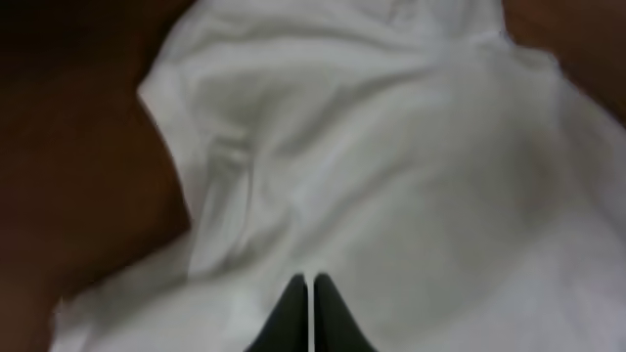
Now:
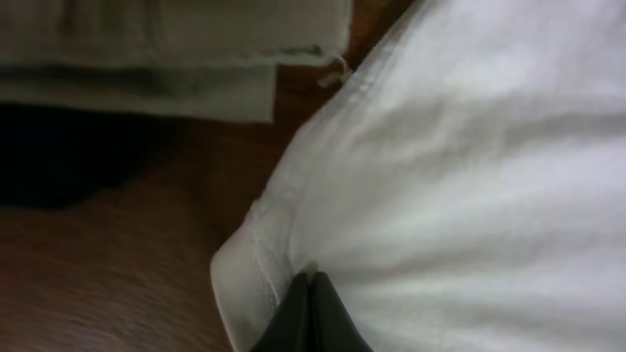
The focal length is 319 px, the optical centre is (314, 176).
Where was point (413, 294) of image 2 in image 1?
[206, 75]
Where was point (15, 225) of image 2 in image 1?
out of view
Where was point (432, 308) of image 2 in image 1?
[216, 84]
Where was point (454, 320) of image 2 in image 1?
[226, 91]
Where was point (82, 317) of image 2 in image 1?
out of view
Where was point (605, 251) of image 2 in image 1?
[301, 69]
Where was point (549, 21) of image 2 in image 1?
out of view
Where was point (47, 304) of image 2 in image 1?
out of view
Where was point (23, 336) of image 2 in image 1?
out of view
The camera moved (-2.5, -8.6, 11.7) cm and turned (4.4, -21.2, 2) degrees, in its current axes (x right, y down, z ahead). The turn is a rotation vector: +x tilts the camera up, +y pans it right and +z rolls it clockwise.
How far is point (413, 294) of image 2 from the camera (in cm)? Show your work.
Same point in image 1: (206, 75)
Lens distortion: small
Without the rotation = (206, 75) rotated by (-4.4, 21.2, -2) degrees = (326, 108)
Shift in y = 108 - 294 = -186 px
Pixels from centre = 108 - 176 = -68 px
Depth = (focal length × move down - pixels from centre × move ahead) / shift = (319 × (-8.6) - (-68) × 11.7) / (-186) = (-2743.4 - (-795.6)) / (-186) = -1947.8 / (-186) = 10.5 cm
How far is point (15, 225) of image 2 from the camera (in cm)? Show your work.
Same point in image 1: out of view, so can't triangulate
Depth by eye ≈ 10.7 cm
